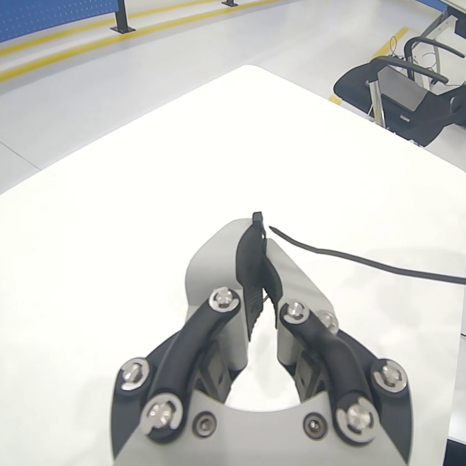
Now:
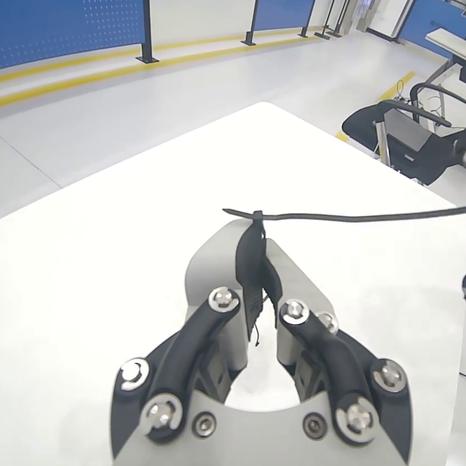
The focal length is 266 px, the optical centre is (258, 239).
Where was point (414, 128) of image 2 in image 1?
[409, 86]
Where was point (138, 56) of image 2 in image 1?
[113, 26]
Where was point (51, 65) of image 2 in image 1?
[21, 43]
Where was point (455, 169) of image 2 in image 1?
[452, 128]
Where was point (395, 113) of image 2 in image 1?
[389, 71]
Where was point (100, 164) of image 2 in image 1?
[84, 146]
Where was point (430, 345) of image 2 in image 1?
[431, 311]
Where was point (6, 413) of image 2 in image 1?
[6, 411]
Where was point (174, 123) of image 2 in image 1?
[158, 97]
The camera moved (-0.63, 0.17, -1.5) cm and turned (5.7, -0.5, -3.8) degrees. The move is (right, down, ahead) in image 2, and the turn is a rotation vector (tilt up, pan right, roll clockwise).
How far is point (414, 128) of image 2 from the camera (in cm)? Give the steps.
In image 1: (409, 86)
Lens distortion: too large to triangulate
Depth by eye ≈ 113.4 cm
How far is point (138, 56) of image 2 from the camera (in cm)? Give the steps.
In image 1: (113, 26)
Lens distortion: too large to triangulate
Depth by eye ≈ 207.2 cm
